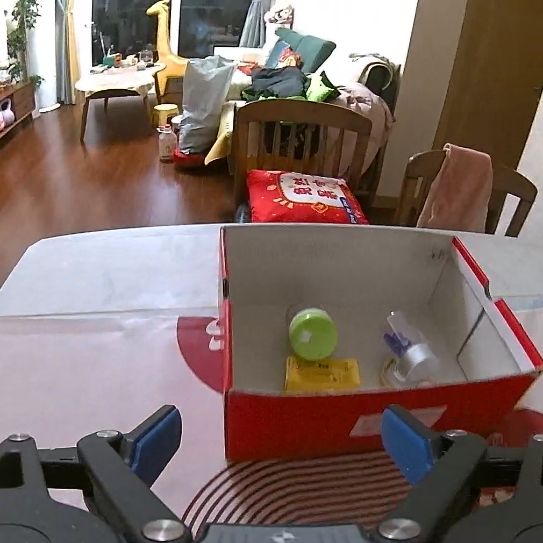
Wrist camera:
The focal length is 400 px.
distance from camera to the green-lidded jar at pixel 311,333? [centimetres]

37.4 cm

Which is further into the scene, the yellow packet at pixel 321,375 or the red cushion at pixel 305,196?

the red cushion

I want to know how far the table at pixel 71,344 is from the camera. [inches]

16.2 in

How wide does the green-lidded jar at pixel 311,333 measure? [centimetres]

4.7 cm

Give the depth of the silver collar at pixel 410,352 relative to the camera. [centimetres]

39.2 cm

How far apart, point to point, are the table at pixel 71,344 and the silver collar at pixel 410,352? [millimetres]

369 mm

